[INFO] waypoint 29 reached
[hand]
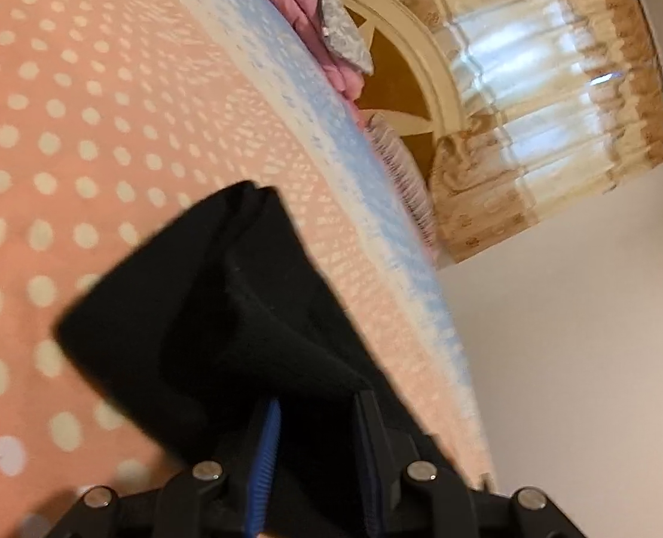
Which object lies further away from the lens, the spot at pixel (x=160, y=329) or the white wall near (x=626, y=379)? the white wall near (x=626, y=379)
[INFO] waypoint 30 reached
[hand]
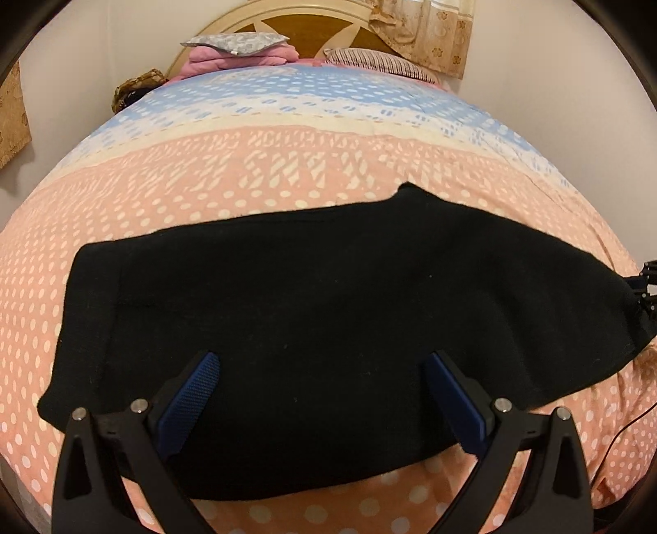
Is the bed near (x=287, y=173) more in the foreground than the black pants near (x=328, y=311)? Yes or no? no
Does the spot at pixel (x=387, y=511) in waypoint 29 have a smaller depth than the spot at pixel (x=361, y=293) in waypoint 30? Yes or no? yes
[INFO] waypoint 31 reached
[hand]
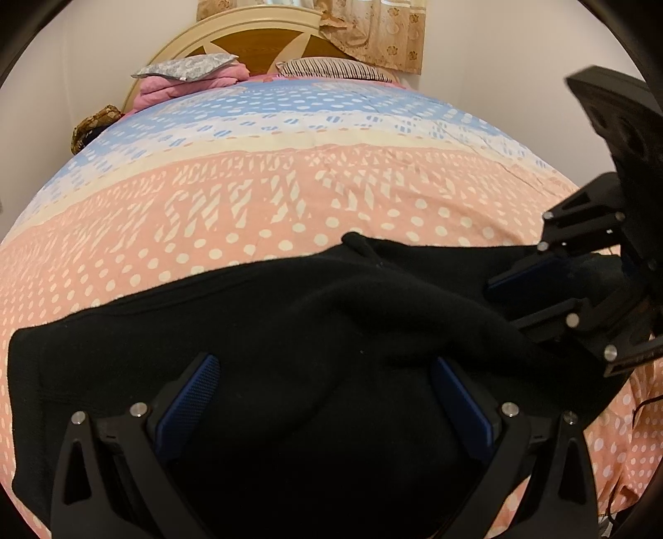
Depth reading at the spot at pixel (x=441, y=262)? 0.13 meters
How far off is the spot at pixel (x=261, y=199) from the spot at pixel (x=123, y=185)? 0.21 meters
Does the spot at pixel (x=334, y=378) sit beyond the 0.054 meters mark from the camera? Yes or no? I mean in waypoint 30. yes
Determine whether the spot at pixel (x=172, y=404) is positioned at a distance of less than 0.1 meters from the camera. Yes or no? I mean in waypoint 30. yes
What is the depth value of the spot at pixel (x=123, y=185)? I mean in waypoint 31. 0.23 meters
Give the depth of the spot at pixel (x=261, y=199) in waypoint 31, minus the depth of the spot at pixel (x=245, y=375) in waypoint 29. 0.09 meters
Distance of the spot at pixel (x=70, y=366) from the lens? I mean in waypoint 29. 0.08 meters
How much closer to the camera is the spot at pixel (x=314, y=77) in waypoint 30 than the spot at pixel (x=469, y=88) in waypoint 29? 1.03 meters
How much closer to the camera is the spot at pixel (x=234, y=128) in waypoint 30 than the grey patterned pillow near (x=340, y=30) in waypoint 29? 0.81 meters
